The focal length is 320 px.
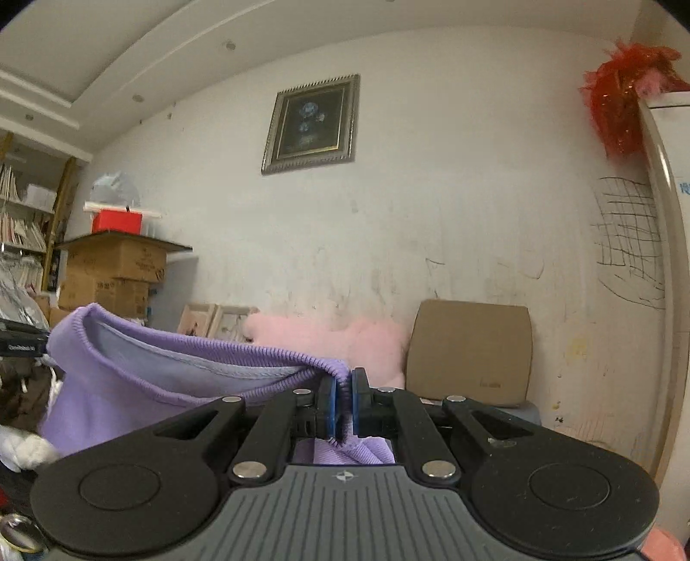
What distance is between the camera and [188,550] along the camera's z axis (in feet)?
0.11

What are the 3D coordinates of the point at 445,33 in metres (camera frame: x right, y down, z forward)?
(0.521, -1.398, 1.191)

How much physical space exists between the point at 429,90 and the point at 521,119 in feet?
1.41

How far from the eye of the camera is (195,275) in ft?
4.79

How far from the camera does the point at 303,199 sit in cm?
131.7

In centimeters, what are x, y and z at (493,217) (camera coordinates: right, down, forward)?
(52.7, -29.5, 104.2)

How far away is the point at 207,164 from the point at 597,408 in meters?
2.16

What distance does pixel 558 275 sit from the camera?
0.93m

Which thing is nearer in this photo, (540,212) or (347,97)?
(540,212)

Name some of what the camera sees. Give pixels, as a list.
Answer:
- purple sweatshirt (142,380)

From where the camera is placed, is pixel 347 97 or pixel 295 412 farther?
pixel 347 97

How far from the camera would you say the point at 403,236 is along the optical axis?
3.765 feet

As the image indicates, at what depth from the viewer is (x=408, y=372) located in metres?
0.94

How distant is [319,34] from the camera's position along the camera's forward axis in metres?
1.36

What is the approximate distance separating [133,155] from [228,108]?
1073 mm

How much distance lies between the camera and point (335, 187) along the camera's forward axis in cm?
127.5

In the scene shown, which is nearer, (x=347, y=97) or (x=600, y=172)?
(x=600, y=172)

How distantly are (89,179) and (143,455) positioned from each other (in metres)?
3.60
